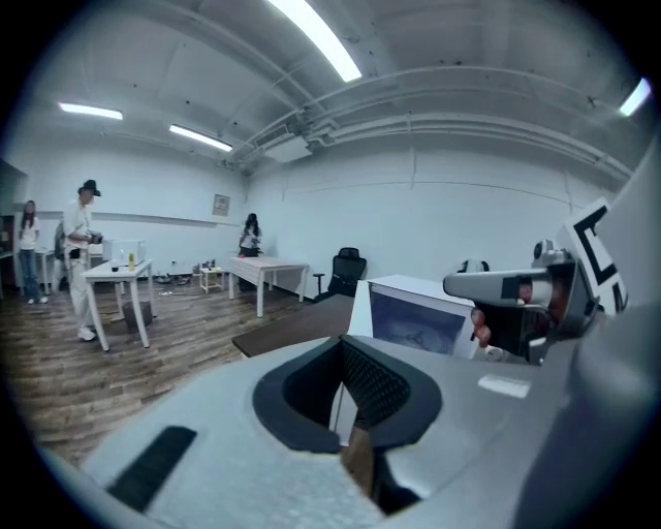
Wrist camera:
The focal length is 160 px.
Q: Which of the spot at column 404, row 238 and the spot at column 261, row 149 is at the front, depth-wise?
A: the spot at column 404, row 238
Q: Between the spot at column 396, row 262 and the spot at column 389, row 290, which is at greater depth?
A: the spot at column 396, row 262
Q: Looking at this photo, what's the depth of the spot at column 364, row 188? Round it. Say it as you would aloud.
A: two hundred thirty-one centimetres
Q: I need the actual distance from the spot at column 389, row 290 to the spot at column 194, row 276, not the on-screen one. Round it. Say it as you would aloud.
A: four hundred sixty-three centimetres
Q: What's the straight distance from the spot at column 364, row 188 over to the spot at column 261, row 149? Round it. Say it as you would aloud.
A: two hundred twenty-five centimetres
